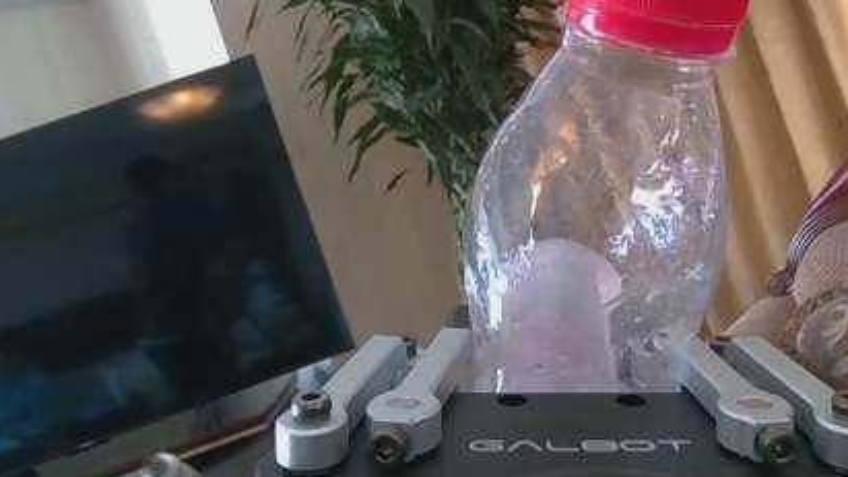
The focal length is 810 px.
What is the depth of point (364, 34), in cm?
213.4
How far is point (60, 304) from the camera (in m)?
2.26
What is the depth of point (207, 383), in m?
2.33
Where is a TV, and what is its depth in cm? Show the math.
Position in the image: (89, 275)
Opposite edges: (5, 139), (109, 437)
Size in the image = √((109 − 5)² + (437 − 139)²) = 316 px
True size ≈ 89.6 cm
Distance = focal length × true size / size in the image = 810 × 89.6 / 316 = 229.7 cm
